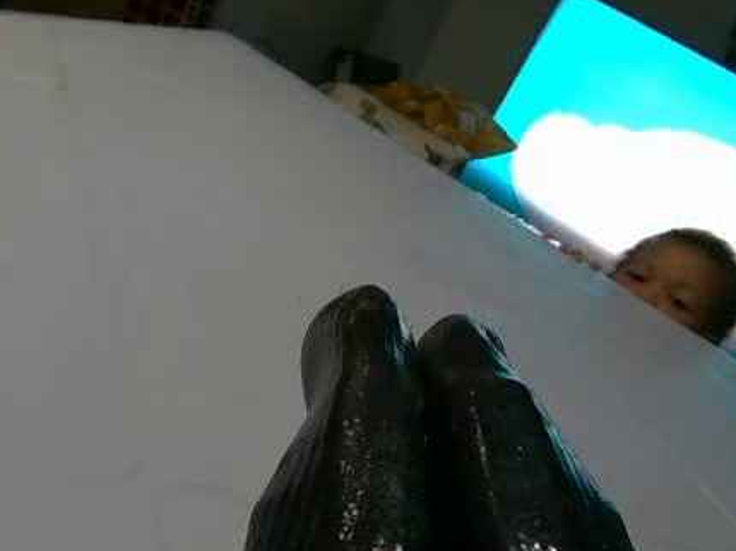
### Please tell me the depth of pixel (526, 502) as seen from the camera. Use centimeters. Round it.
6 cm

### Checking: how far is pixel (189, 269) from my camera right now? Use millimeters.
346 mm

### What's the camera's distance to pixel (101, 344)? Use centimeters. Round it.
27 cm

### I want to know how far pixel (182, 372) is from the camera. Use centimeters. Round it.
27 cm

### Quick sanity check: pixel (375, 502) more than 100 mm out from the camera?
no

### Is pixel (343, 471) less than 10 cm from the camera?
yes

